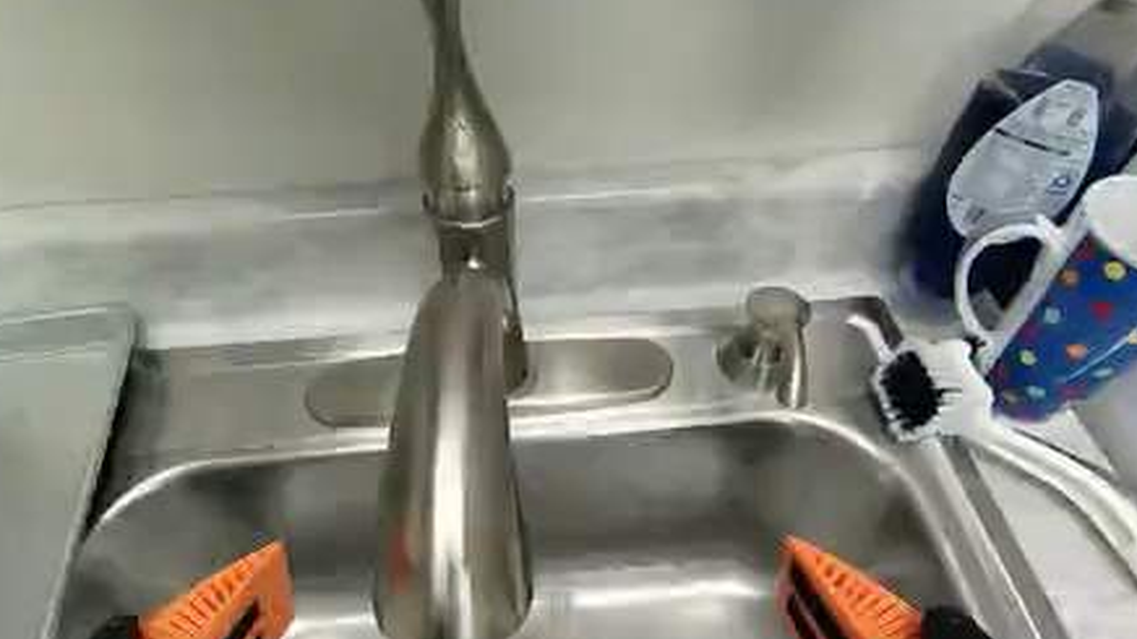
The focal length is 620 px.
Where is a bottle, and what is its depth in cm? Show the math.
Location: (1052, 123)
Endpoints: (987, 79), (1119, 167)
Size in the image = sqrt((1119 - 987)^2 + (167 - 79)^2) = 159 px
Real size ≈ 8.9 cm
Distance from the camera = focal length * real size / size in the image = 620 * 8.9 / 159 = 34.7 cm
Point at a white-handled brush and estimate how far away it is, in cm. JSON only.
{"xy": [929, 387], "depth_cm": 38.7}
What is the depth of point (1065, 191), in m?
0.36
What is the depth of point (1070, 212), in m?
0.38
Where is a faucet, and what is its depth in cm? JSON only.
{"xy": [455, 582], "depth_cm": 18.2}
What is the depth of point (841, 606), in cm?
14.3
